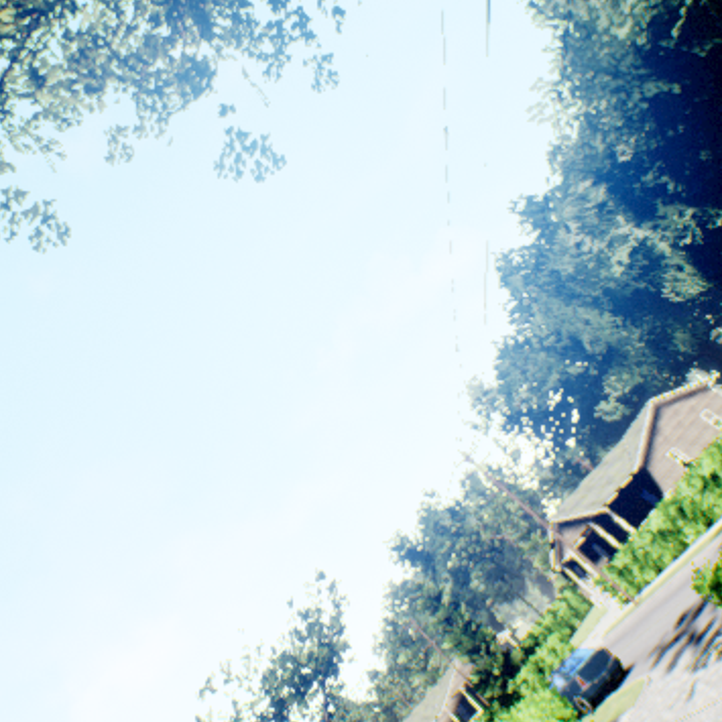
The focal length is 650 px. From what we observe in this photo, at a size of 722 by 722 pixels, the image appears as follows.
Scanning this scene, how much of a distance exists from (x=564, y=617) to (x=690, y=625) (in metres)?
54.5

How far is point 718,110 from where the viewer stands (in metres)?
52.3

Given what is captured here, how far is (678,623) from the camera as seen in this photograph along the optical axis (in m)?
23.9

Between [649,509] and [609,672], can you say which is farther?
[649,509]

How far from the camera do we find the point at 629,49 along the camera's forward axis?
46499 millimetres

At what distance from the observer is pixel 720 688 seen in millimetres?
14525

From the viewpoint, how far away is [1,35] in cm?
891

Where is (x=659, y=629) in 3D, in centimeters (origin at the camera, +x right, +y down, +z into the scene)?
(1064, 944, 2634)

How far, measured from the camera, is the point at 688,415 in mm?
53018

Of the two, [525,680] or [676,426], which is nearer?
[676,426]

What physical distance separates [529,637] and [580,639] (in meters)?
10.5

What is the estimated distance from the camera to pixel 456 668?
69494 millimetres

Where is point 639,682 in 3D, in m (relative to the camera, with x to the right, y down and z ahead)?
(8.10, 9.31, 21.72)

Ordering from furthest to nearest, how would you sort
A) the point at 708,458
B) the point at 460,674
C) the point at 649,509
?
the point at 460,674
the point at 649,509
the point at 708,458

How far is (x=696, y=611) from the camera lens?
22.6 metres

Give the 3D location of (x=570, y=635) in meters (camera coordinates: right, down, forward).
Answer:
(20.29, 26.61, 71.53)

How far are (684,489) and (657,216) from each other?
32025mm

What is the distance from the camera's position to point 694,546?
34.5 m

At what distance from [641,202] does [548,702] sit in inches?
1928

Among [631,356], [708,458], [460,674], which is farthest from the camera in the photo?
[631,356]

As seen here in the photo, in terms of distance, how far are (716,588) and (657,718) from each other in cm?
792

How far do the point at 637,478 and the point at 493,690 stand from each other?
872 inches

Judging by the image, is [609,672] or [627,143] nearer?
[609,672]
